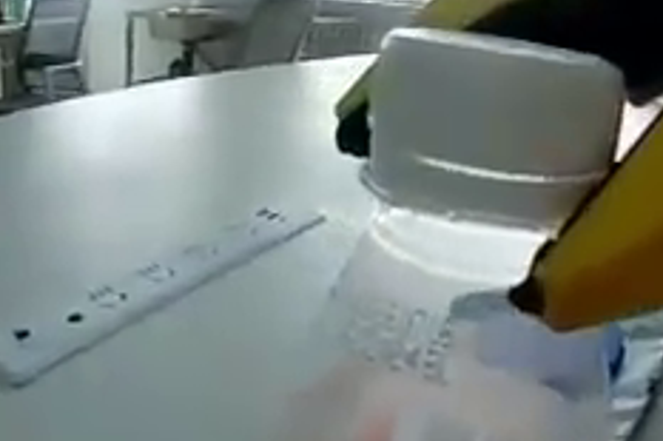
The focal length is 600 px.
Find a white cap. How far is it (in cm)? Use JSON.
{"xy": [490, 126], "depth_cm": 6.3}
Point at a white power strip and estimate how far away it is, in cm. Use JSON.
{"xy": [15, 354], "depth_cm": 25.9}
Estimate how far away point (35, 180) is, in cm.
49.2
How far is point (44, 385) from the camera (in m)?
0.24
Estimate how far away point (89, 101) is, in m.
0.82
